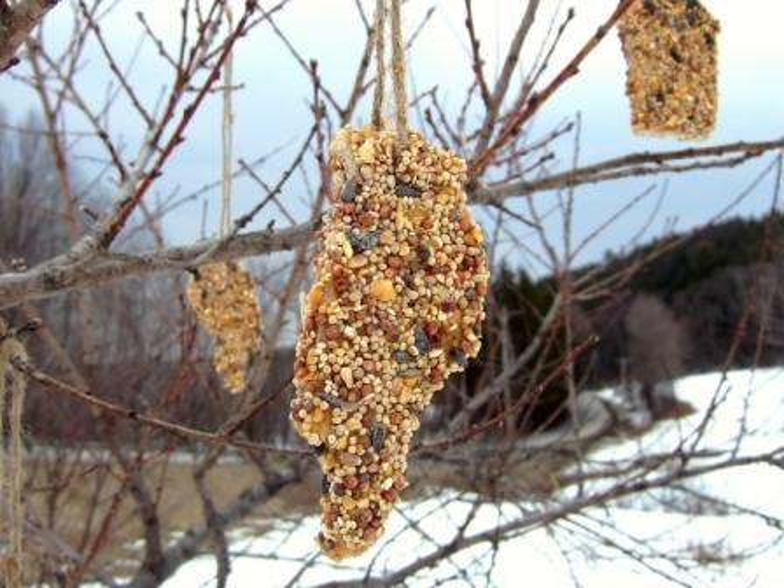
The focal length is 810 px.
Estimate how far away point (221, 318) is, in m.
0.435
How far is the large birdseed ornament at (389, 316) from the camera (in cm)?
19.5
